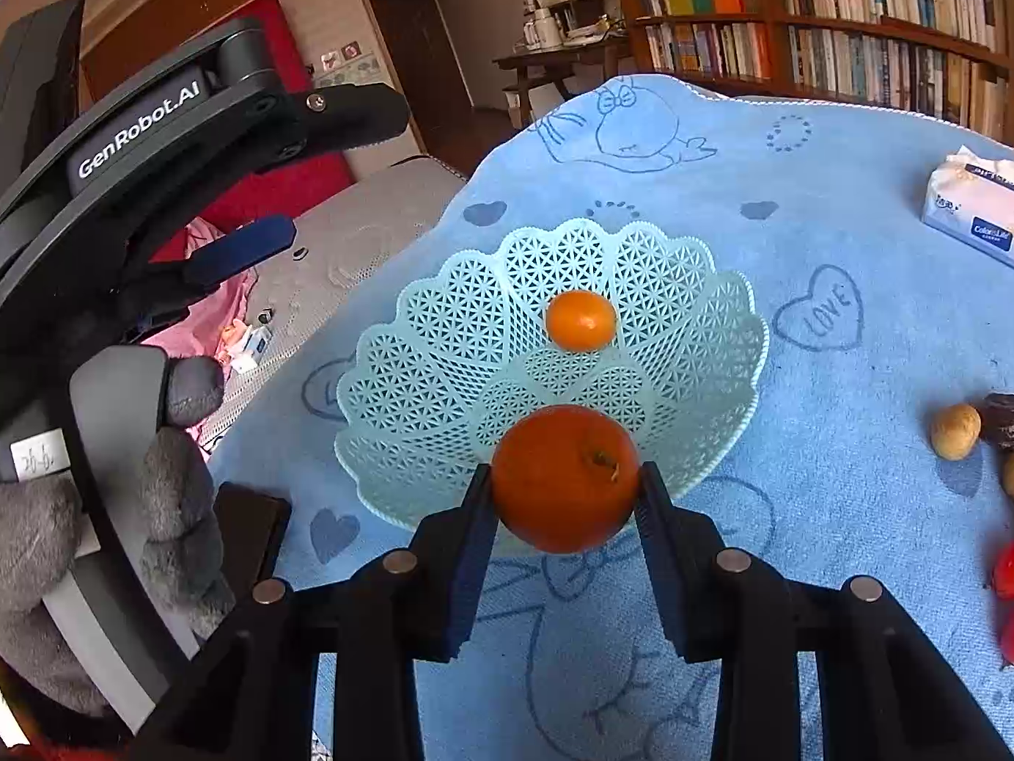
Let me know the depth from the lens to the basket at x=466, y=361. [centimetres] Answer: The depth is 28.0 centimetres.
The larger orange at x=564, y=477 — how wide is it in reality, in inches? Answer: I'd estimate 1.5 inches.
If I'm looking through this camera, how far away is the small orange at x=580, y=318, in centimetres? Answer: It's about 25.4 centimetres away.
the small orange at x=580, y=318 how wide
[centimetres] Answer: Approximately 4.0 centimetres.
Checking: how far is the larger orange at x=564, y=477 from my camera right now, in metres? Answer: It's about 0.107 metres away.
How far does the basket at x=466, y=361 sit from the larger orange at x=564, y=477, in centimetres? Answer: Approximately 18.5 centimetres.
